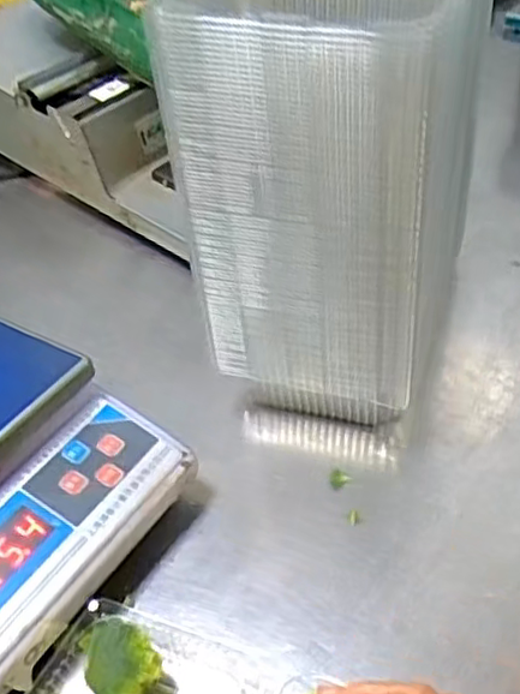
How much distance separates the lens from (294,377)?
616mm

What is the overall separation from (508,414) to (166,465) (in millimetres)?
303

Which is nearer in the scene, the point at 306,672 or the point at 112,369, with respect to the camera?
the point at 306,672

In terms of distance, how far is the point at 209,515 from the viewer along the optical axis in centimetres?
59.5

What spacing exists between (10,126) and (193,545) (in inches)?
22.58

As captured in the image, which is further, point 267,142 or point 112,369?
point 112,369

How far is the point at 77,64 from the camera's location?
2.996ft

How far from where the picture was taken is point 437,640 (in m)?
0.502

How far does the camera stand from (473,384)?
2.225ft

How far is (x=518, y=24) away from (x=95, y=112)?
816 millimetres

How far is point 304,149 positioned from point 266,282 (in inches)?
4.41

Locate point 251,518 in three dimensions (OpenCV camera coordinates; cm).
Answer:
(-0.6, 13.6, 59.4)

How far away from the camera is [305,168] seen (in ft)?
1.591

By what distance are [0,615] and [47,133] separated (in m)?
0.557

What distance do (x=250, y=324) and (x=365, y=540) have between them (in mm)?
189

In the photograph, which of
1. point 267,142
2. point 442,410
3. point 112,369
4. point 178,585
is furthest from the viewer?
point 112,369

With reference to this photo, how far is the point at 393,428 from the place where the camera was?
0.647 metres

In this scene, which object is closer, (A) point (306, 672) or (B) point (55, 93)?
(A) point (306, 672)

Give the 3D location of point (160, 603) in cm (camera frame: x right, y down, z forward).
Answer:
(-7.1, 18.5, 53.8)

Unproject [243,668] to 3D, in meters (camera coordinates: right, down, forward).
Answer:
(-0.012, 0.220, 0.503)

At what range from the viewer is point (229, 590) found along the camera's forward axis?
547 mm

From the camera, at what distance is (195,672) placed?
0.503m

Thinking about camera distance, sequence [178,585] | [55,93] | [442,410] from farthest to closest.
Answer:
[55,93], [442,410], [178,585]
